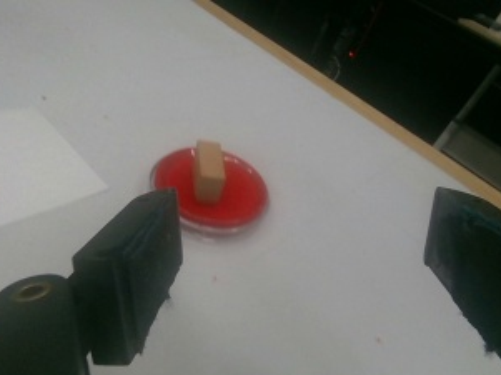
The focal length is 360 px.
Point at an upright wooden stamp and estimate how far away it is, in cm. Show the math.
Position in the image: (208, 172)
Endpoints: (209, 142), (209, 204)
Apparent size = 204 - 142 = 62 px
Physical size ≈ 4.0 cm
Distance from the camera = focal length × physical size / apparent size = 360 × 4.0 / 62 = 23.2 cm
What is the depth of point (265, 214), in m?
0.258
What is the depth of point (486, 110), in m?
1.466
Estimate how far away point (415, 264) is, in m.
0.274
